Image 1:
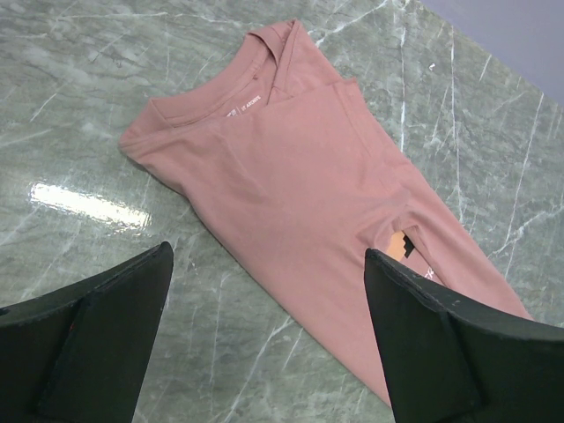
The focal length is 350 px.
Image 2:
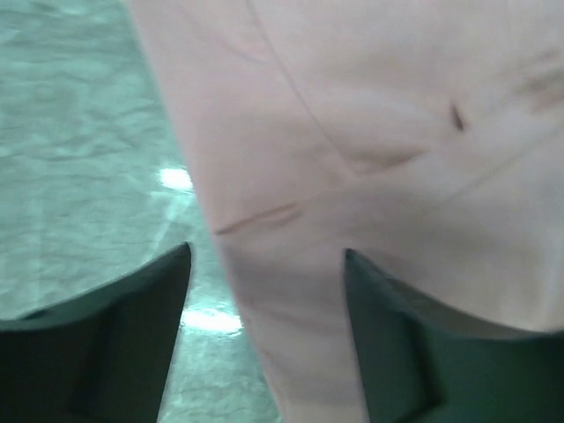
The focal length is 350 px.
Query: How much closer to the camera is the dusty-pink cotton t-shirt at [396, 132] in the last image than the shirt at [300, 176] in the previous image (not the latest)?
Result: 16.8 cm
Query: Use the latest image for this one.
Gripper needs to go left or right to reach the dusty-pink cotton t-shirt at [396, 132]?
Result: right
